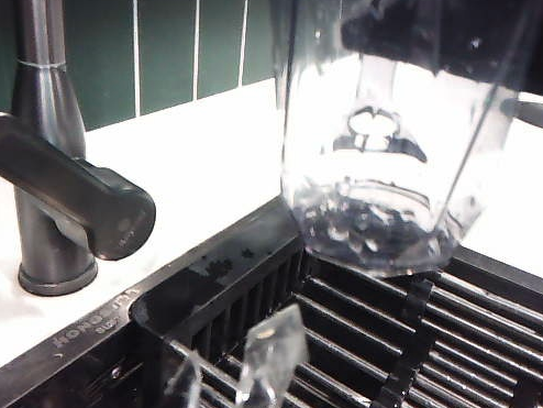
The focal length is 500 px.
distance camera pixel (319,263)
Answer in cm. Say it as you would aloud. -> forty-six centimetres
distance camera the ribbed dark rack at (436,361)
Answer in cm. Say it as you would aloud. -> forty centimetres
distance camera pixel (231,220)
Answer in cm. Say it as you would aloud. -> forty-two centimetres
